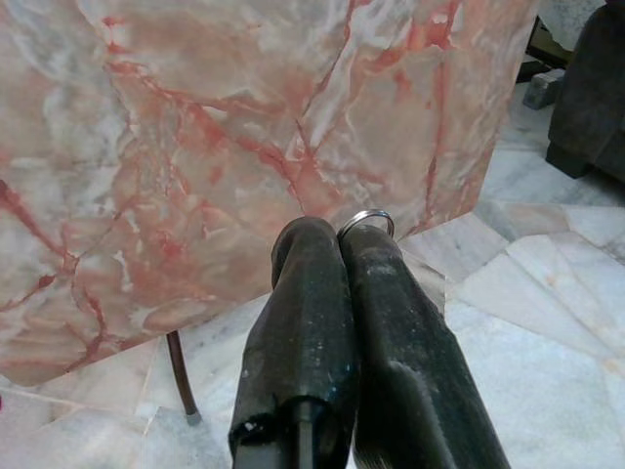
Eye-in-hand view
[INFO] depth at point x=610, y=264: 101.2 cm
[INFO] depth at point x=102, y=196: 44.3 cm
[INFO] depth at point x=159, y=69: 38.9 cm
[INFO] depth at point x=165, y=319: 60.8 cm
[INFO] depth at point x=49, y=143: 38.7 cm
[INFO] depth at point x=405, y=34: 49.3 cm
